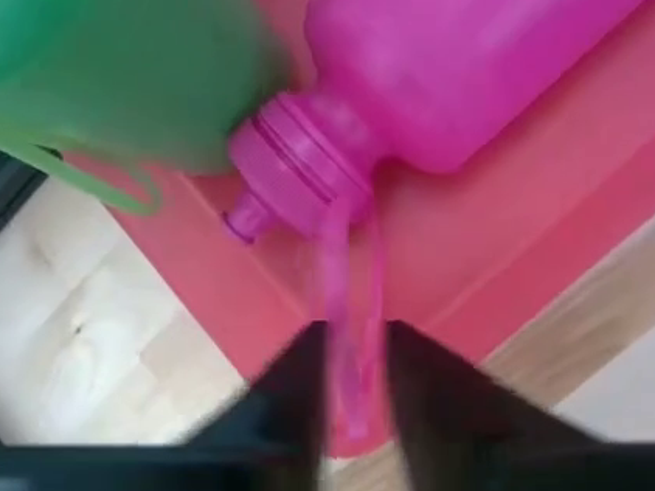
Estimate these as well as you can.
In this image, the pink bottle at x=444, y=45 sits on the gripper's right.
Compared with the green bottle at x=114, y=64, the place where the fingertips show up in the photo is lower.
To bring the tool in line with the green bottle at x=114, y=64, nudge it left.
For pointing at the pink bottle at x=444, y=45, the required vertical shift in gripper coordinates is up.
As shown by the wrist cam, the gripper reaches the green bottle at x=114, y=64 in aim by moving up.
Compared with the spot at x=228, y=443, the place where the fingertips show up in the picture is higher.
